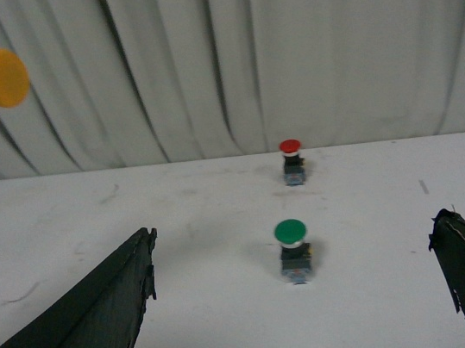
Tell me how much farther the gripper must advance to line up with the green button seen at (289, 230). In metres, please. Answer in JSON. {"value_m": 0.23}
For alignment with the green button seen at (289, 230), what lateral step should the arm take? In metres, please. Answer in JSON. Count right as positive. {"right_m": 0.04}
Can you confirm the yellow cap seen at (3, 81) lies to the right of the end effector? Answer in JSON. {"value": false}
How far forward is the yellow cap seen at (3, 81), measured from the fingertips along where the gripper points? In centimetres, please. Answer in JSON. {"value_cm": 13}
